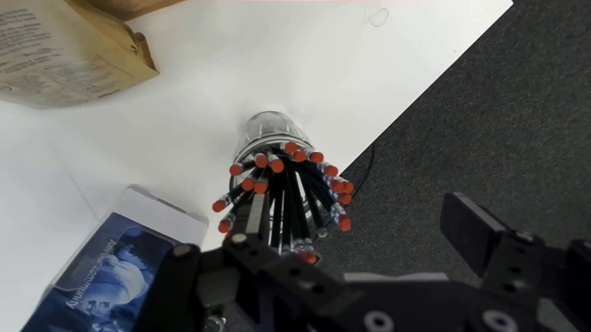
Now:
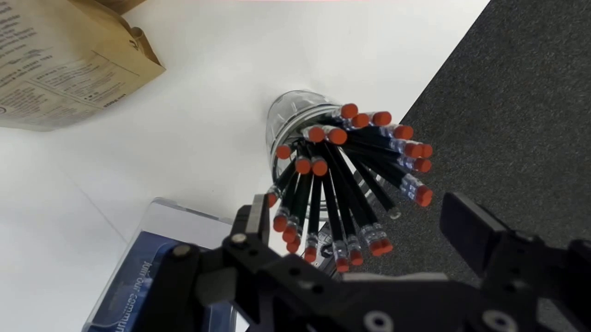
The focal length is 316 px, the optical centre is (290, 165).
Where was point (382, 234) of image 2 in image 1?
[309, 248]
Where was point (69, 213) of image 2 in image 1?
[49, 185]
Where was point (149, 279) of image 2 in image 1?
[113, 257]
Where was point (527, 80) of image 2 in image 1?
[505, 129]
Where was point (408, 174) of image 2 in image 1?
[336, 203]
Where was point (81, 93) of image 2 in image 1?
[79, 85]
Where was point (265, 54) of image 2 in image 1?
[250, 75]
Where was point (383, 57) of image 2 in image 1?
[353, 95]
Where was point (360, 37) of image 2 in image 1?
[335, 75]
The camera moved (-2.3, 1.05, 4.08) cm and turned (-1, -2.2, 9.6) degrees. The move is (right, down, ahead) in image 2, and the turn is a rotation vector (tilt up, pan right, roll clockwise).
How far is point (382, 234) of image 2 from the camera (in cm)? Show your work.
In image 1: (309, 248)
Lens distortion: small
With the camera's turn undone = (309, 248) rotated by (1, 2.2, -9.6) degrees = (334, 237)
Parallax in x = 334 - 382 = -48 px
Pixels from centre = 334 - 290 = 44 px
Depth = (focal length · move right - pixels from centre · move ahead) / parallax = (316 · (-2.3) - 44 · 4.08) / (-48) = (-726.8 - 179.52) / (-48) = -906.32 / (-48) = 18.9 cm
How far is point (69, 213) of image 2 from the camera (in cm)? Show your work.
In image 1: (49, 185)
Lens distortion: small
With the camera's turn undone = (49, 185) rotated by (1, 2.2, -9.6) degrees = (74, 217)
Parallax in x = 74 - 69 = 5 px, too small to triangulate
Estimated depth ≈ 34.1 cm
